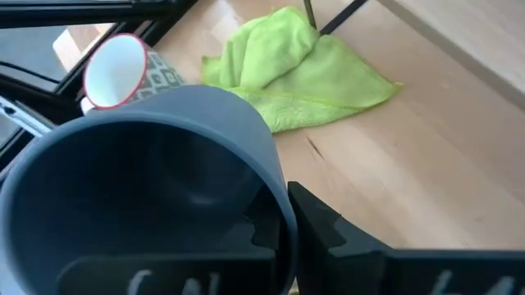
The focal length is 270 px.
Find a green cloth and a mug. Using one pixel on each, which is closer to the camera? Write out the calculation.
Green cloth: at (290, 69), depth ≈ 31.4 cm
Mug: at (128, 74), depth ≈ 28.3 cm
Depths: 28.3 < 31.4
Answer: mug
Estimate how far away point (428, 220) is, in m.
0.247
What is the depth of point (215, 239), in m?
0.137
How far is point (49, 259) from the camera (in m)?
0.087
